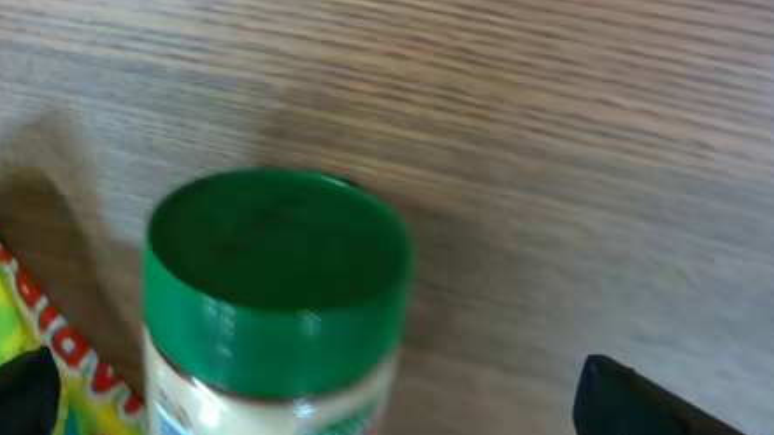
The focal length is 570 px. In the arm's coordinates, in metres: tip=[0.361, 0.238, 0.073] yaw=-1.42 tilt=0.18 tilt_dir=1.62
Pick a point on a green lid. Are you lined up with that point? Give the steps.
Green lid: at (279, 255)
Where the gripper would land: (339, 284)
Error right in the picture: about -0.015 m
Error up in the picture: about 0.000 m
Picture right, in the arm's axes = (cos(yaw), sin(yaw)) = (cos(-1.42), sin(-1.42)) = (0.150, -0.989)
Picture up, in the arm's axes = (-sin(yaw), cos(yaw)) = (0.989, 0.150)
Move = error right * picture right + error up * picture up = -0.015 * (0.150, -0.989) + 0.000 * (0.989, 0.150) = (-0.002, 0.015) m
New position = tip + move = (0.361, 0.238) + (-0.002, 0.015) = (0.359, 0.253) m
Length of the move = sqrt((-0.002)^2 + 0.015^2) = 0.015 m
Lined up (within 0.02 m)? 0.015 < 0.02, so yes
